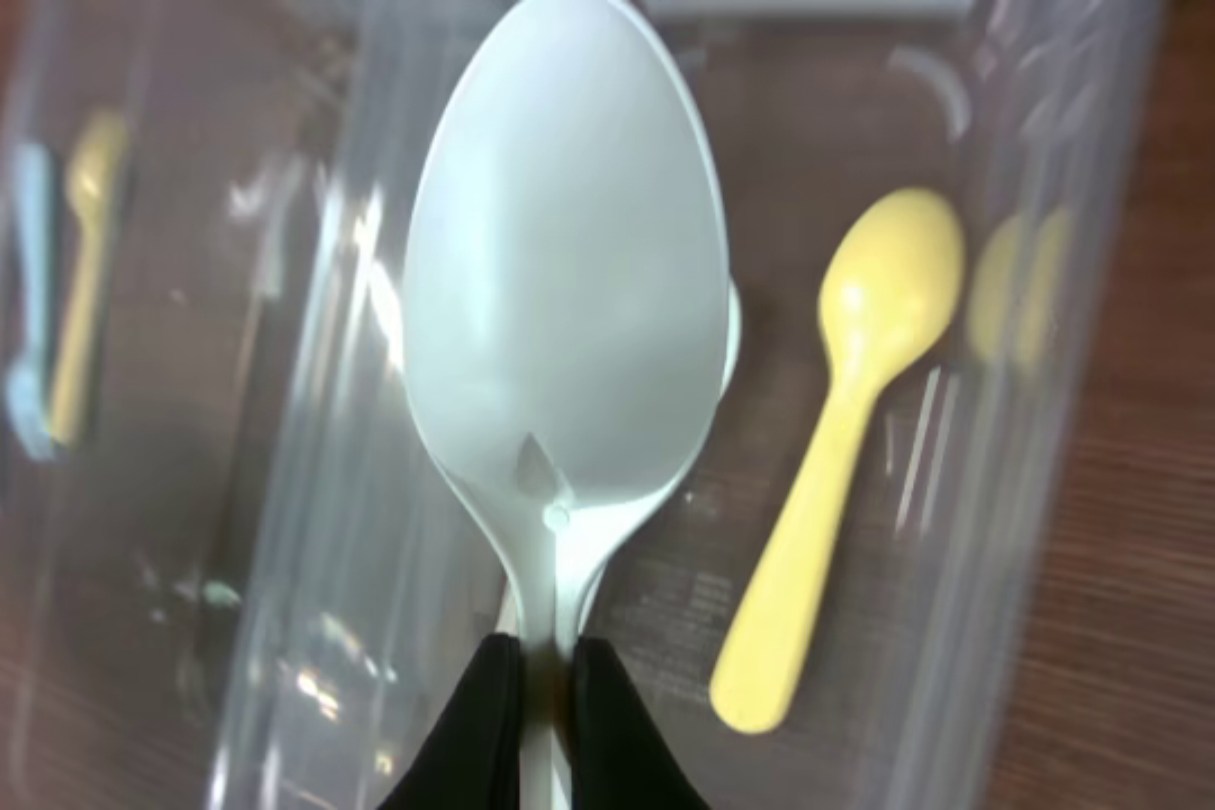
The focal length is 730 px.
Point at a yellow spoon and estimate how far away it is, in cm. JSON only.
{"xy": [896, 273], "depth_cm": 19.6}
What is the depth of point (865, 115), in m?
0.213
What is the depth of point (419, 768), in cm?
6.1
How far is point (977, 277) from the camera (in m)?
0.200
